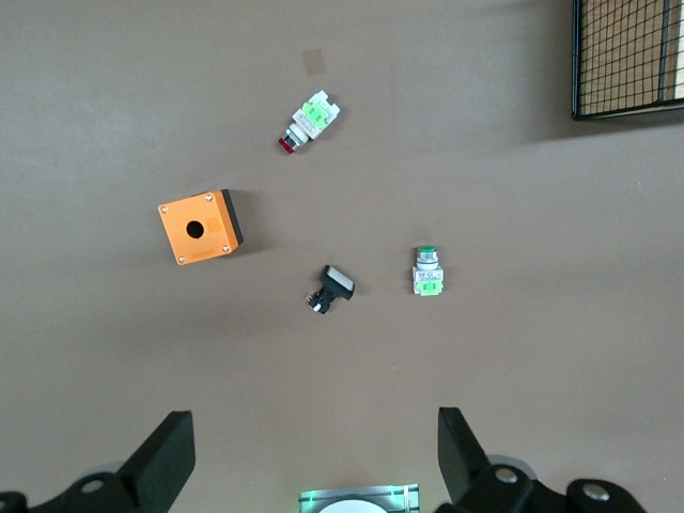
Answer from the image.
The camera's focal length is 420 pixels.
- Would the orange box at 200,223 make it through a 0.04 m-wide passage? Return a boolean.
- False
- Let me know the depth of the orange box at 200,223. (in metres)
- 0.506 m or so.
